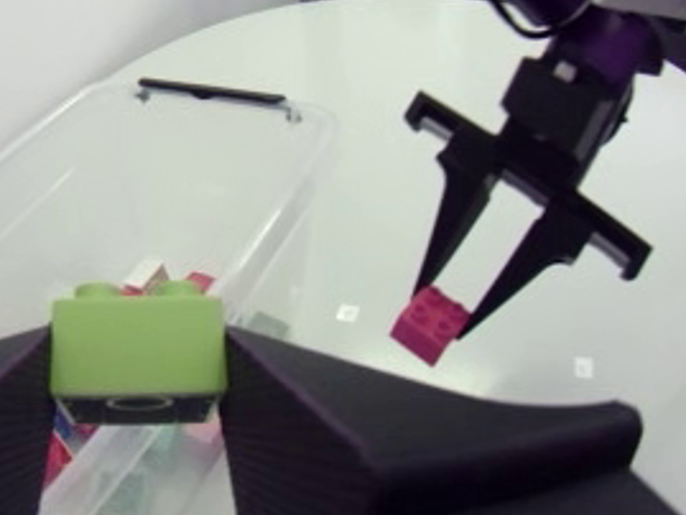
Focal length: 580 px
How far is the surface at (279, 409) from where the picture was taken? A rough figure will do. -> 7 centimetres, roughly.
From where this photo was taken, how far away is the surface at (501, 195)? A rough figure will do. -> Depth: 56 centimetres.
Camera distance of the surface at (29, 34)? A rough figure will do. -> Somewhere near 61 centimetres.
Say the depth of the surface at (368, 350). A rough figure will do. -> Maybe 43 centimetres.
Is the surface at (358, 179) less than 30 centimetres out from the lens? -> no
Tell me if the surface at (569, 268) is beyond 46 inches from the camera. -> no
